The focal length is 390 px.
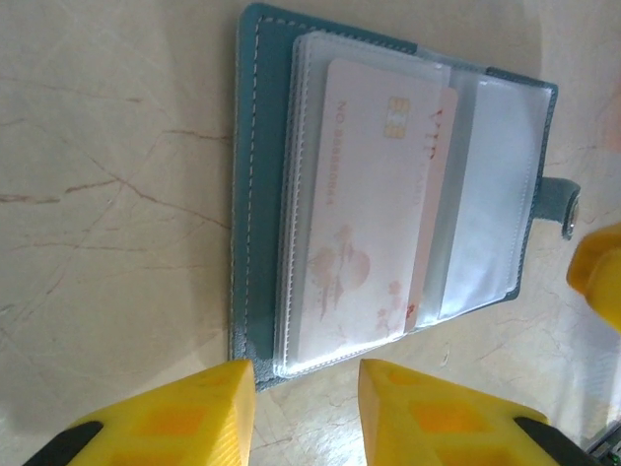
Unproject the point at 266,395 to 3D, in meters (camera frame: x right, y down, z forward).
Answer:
(-0.014, 0.052, 0.123)

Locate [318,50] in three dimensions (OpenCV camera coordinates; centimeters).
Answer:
(0.2, -4.3, 9.2)

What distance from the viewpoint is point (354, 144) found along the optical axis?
0.347 ft

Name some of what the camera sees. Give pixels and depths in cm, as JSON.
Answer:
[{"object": "pale pink credit card", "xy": [368, 213], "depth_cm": 11.6}]

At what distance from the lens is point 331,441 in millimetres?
149

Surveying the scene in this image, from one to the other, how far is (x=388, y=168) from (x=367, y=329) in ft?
0.174

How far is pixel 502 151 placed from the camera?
0.510ft

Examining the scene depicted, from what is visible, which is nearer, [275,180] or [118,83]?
[118,83]

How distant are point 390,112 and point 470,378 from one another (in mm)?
160

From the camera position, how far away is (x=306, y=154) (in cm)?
9.7

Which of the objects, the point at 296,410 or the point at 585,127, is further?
the point at 585,127

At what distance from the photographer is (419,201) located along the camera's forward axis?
0.425ft

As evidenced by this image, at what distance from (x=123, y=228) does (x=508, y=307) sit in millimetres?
202

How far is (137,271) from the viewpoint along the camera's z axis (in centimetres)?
9.0

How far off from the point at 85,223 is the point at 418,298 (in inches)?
4.37

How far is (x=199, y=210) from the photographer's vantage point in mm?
95

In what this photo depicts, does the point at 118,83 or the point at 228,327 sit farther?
the point at 228,327

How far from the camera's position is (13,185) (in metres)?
0.072
